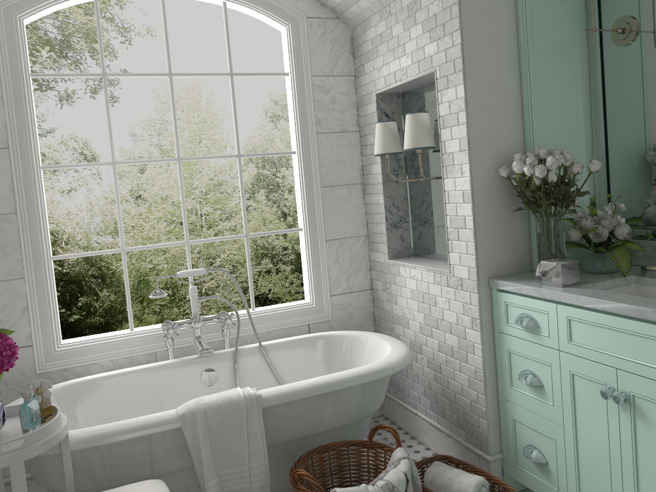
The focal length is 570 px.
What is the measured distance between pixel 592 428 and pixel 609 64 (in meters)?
1.83

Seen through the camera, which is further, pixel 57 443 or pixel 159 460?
pixel 159 460

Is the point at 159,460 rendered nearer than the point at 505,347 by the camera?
Yes

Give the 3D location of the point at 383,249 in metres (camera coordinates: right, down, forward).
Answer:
(0.37, 0.18, 3.82)

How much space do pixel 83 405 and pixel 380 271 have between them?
198 cm

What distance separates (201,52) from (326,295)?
5.87 metres

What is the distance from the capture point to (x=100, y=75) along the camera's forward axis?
10.9 feet

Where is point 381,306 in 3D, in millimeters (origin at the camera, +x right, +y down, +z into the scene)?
(370, 584, 3930)

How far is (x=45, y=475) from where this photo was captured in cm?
243

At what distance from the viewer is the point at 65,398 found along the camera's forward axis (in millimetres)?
2974

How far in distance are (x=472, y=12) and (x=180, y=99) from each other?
6.36 m

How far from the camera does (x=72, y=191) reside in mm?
7917

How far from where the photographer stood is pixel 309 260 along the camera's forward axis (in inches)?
151

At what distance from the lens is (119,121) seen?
812 centimetres

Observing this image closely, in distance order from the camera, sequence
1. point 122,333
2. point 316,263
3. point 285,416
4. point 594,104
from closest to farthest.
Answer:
point 285,416 < point 594,104 < point 122,333 < point 316,263

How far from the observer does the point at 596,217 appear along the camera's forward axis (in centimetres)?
280

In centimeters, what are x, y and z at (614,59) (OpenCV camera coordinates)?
(149, -84, 294)

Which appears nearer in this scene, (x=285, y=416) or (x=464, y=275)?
(x=285, y=416)

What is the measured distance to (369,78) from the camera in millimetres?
3751

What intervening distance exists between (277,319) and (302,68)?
168cm

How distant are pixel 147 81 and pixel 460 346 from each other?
673 cm

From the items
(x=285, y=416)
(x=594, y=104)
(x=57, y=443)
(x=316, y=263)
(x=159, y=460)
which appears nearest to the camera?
(x=57, y=443)

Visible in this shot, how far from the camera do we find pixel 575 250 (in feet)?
10.1
